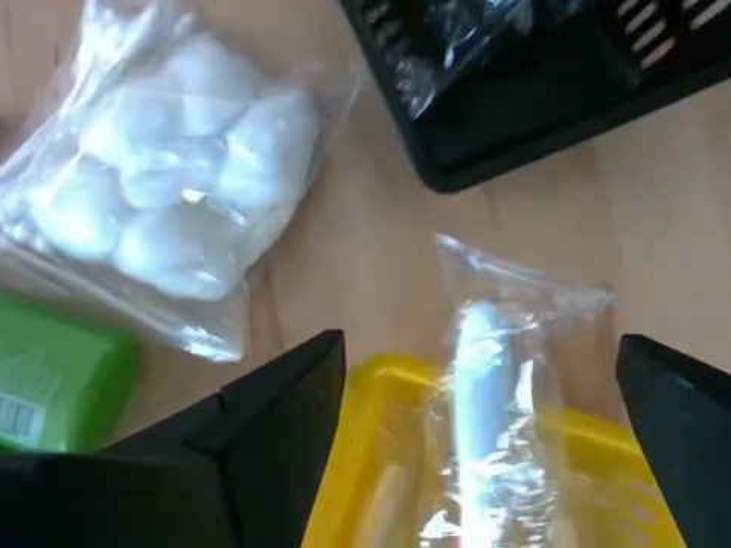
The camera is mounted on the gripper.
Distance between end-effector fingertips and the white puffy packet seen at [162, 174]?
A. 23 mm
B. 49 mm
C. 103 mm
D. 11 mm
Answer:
C
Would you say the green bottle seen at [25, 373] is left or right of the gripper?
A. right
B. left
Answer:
B
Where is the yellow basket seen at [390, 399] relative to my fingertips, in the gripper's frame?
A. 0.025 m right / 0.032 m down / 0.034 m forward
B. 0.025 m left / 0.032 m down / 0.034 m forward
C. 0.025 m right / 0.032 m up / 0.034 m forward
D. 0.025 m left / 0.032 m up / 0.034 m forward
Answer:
B
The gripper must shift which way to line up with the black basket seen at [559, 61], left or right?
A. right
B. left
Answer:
A
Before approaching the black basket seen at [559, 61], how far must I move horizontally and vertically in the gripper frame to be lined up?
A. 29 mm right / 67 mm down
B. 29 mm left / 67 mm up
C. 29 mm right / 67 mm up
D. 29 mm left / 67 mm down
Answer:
C
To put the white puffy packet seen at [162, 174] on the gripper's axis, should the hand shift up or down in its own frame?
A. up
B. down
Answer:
A
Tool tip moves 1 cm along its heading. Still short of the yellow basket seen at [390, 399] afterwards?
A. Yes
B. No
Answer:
A
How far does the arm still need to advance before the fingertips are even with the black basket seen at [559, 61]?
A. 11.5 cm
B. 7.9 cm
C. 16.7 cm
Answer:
B
